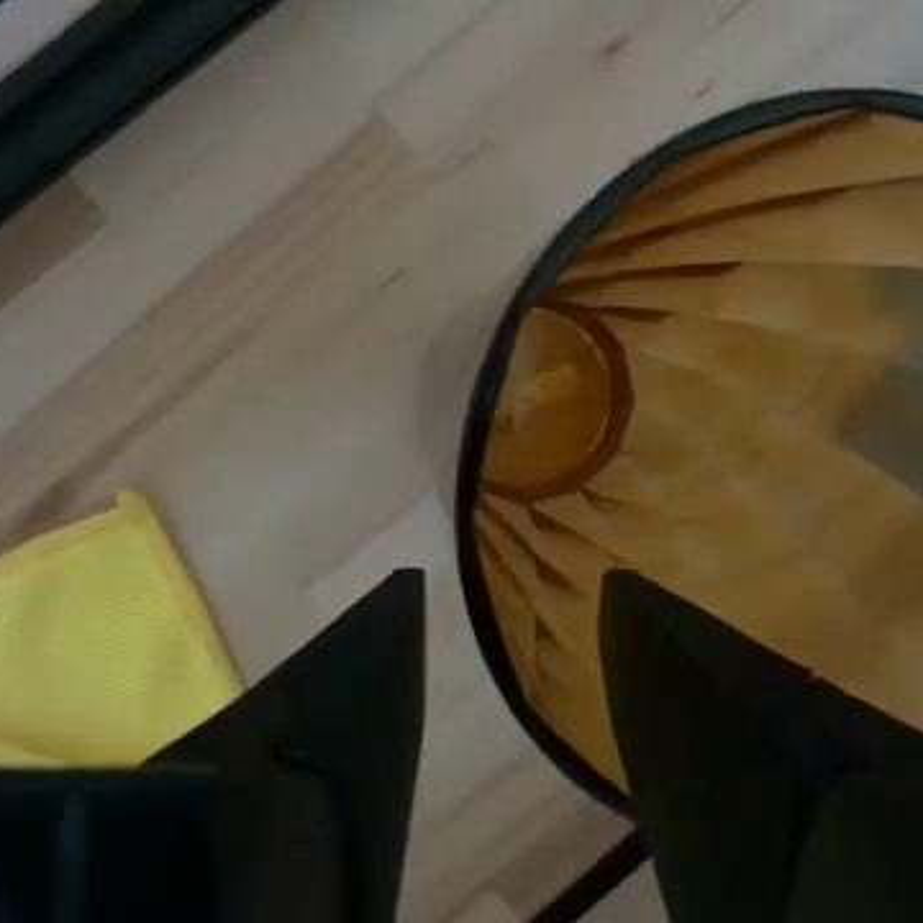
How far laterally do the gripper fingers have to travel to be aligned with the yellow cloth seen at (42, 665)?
Close to 125 millimetres left.
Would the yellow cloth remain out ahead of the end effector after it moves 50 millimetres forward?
yes
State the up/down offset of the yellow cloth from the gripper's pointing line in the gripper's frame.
79 millimetres down in the tool frame.
